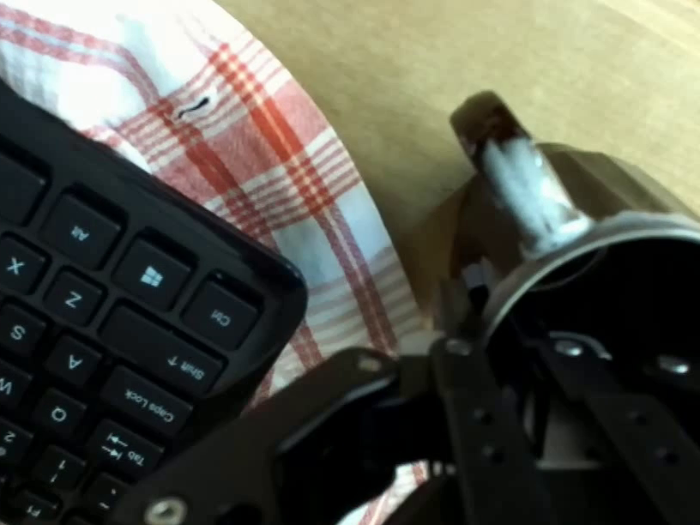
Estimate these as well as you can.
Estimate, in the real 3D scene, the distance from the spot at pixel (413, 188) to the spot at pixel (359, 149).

2.4cm.

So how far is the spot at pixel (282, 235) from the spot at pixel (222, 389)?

5.4cm.

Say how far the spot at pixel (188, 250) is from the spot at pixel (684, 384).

13.8cm.

